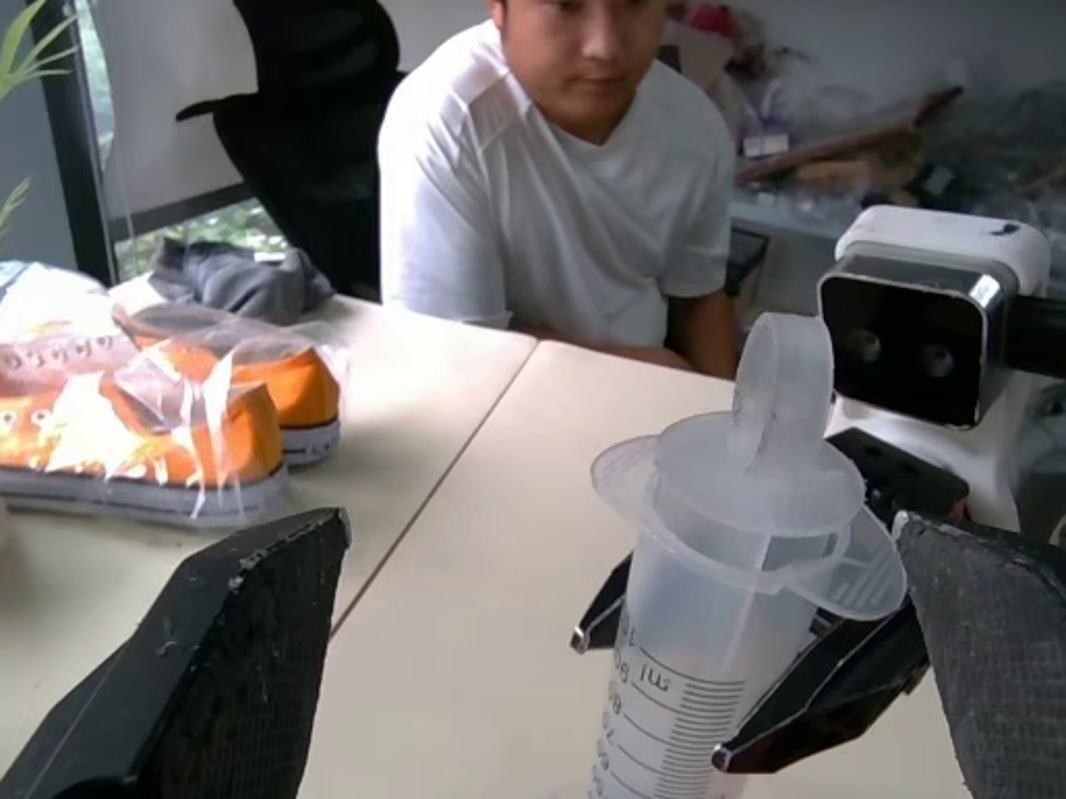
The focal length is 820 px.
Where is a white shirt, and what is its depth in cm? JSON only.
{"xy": [566, 185], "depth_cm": 85.8}
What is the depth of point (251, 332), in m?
0.507
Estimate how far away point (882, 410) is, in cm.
22.1
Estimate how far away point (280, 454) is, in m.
0.485
